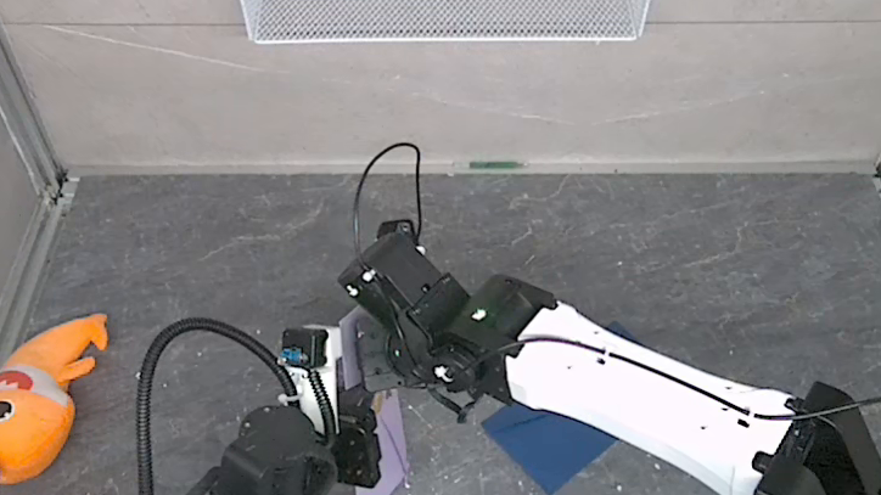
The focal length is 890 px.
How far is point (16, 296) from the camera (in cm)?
116.3
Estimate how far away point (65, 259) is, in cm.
114.1
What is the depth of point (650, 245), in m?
1.151
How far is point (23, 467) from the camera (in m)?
0.886
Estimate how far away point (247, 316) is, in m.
1.081
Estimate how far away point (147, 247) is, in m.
1.152
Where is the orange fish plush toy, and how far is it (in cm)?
(11, 427), 88.4 cm
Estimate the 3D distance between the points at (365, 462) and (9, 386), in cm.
41.5
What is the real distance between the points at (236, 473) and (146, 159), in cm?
74.1
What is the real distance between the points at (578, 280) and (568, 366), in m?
0.550
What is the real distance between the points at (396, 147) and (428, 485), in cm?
42.2
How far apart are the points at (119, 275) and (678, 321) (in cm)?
69.7
